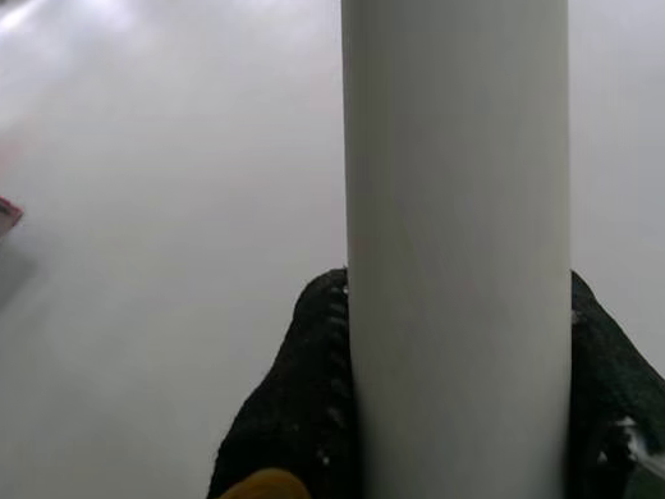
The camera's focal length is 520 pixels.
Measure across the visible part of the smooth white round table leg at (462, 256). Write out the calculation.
True size: about 2.7 cm
Edge pixels: (348, 258), (569, 256)
Size in pixels = sqrt((569 - 348)^2 + (258 - 256)^2) = 221 px
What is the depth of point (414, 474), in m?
0.060
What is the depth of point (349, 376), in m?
0.065
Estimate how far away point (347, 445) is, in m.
0.059
